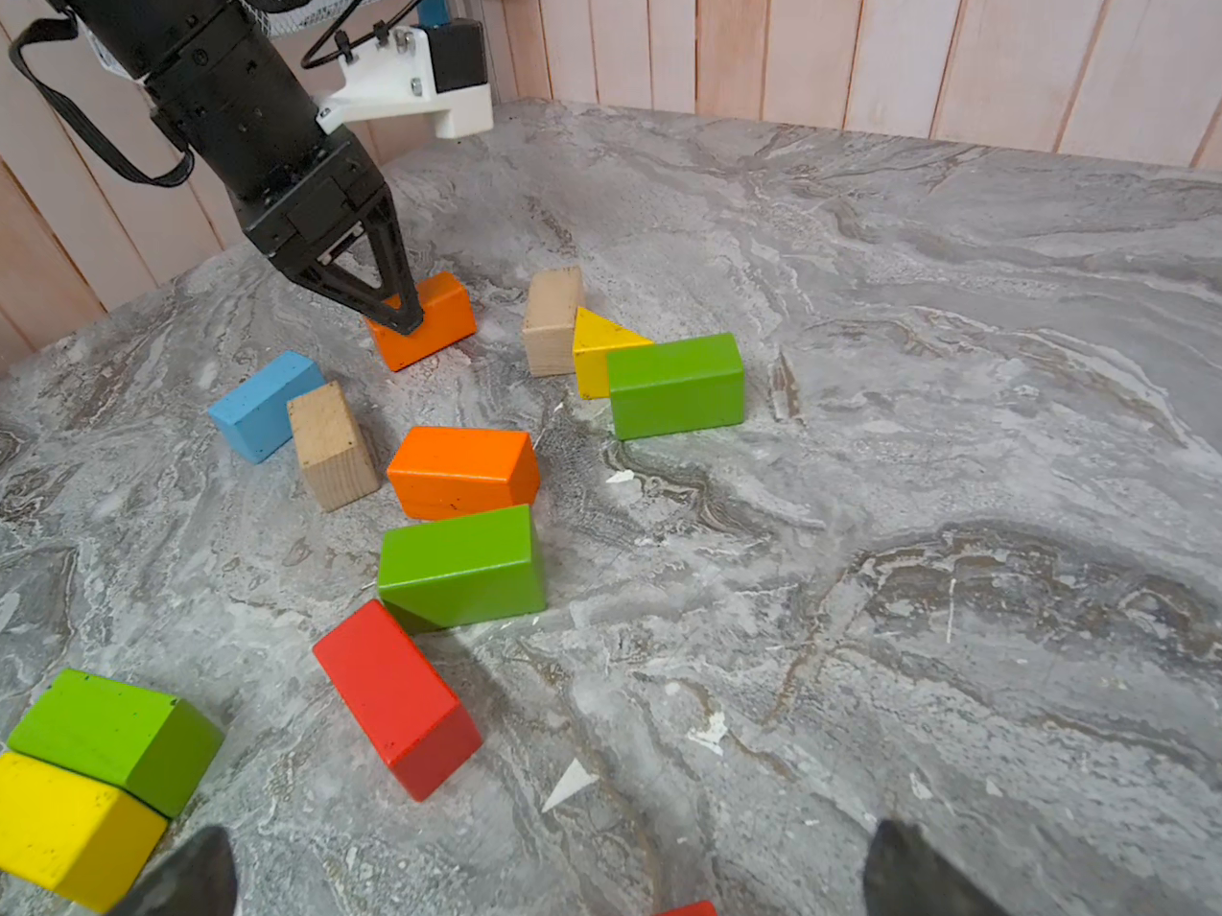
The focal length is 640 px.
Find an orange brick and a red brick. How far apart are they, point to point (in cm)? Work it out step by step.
Orange brick: at (460, 469), depth ≈ 27.6 cm
Red brick: at (410, 713), depth ≈ 20.5 cm
Offset in the image plane ≈ 7.5 cm
Depth offset = 27.6 − 20.5 = 7.1 cm
Distance = √(offset in the image plane² + depth offset²) = √(7.5² + 7.1²) = 10.3 cm
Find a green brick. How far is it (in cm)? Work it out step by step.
Location: (460, 569)
Edge pixels: (377, 586), (538, 556)
Size in pixels = √((538 − 377)² + (586 − 556)²) = 164 px
True size ≈ 6.1 cm
Depth = focal length × true size ÷ size in pixels = 640 × 6.1 ÷ 164 = 23.8 cm
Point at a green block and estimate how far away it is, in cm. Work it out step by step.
Location: (122, 733)
Edge pixels: (40, 700), (204, 771)
Size in pixels = √((204 − 40)² + (771 − 700)²) = 179 px
True size ≈ 6.5 cm
Depth = focal length × true size ÷ size in pixels = 640 × 6.5 ÷ 179 = 23.2 cm
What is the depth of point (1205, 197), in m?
0.353
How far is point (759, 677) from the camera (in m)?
0.220
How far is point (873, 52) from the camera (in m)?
0.479
